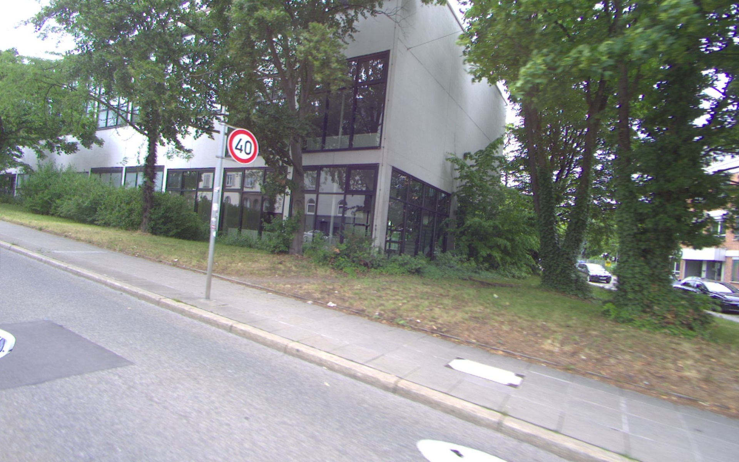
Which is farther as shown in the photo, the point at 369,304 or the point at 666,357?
the point at 369,304

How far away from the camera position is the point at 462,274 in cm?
1286

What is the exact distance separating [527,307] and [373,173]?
29.4 feet

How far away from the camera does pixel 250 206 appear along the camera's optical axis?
26.1 meters

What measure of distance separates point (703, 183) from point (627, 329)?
2.76m

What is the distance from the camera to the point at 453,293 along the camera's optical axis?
8641 mm

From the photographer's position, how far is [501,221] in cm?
1812

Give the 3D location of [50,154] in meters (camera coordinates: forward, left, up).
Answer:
(29.43, 24.80, 6.49)

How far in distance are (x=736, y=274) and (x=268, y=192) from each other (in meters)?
42.1

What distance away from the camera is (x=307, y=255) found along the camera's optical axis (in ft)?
42.1

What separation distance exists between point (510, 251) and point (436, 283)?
784 cm

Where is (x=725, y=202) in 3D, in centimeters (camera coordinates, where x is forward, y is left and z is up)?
(667, -623, 65)

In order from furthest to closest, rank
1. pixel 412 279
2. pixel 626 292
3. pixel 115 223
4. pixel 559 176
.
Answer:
pixel 559 176
pixel 115 223
pixel 412 279
pixel 626 292

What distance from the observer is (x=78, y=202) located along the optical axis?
17.9 m

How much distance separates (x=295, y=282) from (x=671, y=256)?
7.84m

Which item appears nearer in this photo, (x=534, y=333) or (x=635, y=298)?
(x=534, y=333)

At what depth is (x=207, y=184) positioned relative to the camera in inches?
911

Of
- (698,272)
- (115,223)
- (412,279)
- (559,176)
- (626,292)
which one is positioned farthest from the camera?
(698,272)

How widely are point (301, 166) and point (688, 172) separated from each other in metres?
10.1

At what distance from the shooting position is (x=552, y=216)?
1260cm

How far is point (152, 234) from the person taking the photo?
1564 cm

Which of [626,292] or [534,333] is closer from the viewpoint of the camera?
[534,333]

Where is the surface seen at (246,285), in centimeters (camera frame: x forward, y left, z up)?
(833, 272, -93)
